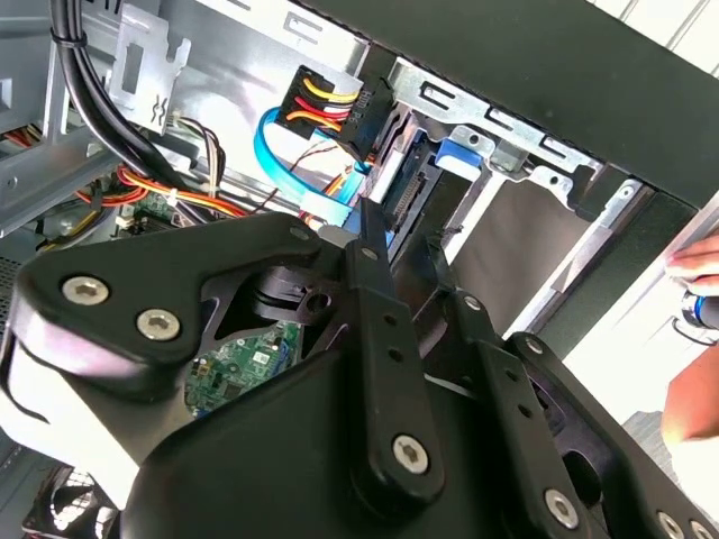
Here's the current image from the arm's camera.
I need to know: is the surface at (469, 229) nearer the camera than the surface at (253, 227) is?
no
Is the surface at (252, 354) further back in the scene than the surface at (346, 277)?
yes
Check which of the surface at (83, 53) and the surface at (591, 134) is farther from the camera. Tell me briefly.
The surface at (83, 53) sits farther back.
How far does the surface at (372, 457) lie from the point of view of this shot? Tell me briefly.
Depth: 6.2 centimetres.
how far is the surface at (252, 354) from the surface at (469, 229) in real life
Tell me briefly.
Around 27.8 centimetres, point to point.
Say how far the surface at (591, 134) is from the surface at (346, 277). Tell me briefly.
It's about 10.1 centimetres.
